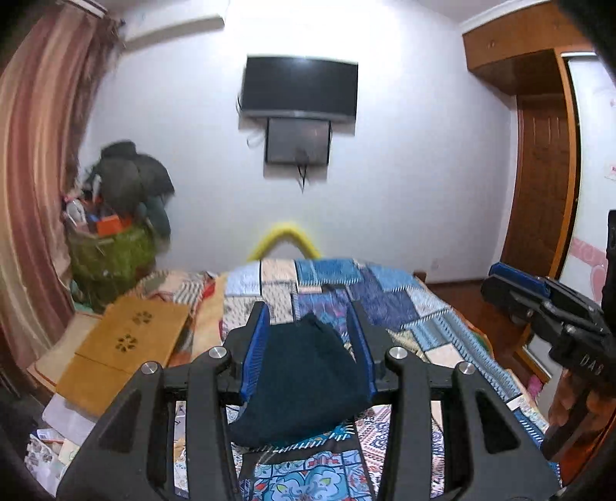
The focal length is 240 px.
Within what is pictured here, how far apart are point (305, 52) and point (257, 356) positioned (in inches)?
68.83

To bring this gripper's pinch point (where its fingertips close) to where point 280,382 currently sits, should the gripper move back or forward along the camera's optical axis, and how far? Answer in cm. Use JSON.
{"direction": "forward", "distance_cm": 25.0}

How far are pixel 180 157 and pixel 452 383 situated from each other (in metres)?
1.712

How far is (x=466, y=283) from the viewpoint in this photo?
2.016 meters

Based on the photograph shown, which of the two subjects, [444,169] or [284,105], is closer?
[284,105]

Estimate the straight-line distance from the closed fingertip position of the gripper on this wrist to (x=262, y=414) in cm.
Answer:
31.6

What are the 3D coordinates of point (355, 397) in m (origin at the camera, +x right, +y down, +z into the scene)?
(0.081, 0.257, 0.346)

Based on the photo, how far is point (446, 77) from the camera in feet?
4.259

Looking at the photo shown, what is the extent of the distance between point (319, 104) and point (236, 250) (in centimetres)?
112.9

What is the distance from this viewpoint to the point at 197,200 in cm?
146.9

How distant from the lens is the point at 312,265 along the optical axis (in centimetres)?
93.6

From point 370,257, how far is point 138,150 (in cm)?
193.2

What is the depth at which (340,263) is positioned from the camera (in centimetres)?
99.0

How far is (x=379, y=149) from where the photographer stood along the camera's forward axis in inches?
58.52

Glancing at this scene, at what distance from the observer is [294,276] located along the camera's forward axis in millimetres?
856

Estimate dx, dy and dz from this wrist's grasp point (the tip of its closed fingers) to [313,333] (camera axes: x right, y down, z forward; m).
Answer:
(0.011, 0.156, 0.376)

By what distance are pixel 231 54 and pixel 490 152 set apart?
2.264m

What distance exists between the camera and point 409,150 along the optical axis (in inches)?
59.21

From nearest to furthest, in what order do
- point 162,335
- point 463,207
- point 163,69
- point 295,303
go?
point 162,335 < point 295,303 < point 163,69 < point 463,207

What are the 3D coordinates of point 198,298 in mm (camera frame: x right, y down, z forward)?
(-426, 192, 836)

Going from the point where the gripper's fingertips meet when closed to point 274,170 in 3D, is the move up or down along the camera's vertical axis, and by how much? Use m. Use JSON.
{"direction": "up", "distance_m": 0.541}

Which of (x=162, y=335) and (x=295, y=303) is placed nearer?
(x=162, y=335)

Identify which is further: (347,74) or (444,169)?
(444,169)

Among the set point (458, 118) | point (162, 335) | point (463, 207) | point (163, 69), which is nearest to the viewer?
point (162, 335)

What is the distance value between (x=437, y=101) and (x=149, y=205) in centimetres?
220.7

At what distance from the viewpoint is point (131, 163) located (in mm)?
1114

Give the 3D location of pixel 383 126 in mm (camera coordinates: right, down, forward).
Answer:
(519, -841, 1429)
